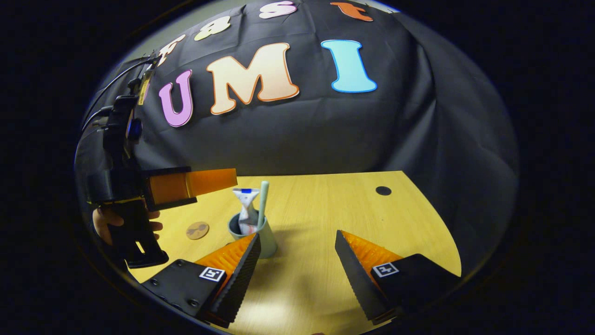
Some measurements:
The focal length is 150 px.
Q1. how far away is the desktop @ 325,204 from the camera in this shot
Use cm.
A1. 42.4

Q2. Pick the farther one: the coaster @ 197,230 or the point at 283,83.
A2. point at 283,83

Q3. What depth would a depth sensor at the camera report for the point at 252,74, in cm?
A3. 43.6

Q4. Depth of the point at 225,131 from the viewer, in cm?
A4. 56.0

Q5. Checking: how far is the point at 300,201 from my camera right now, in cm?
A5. 45.6

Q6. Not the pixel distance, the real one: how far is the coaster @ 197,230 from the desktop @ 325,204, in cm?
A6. 40.9

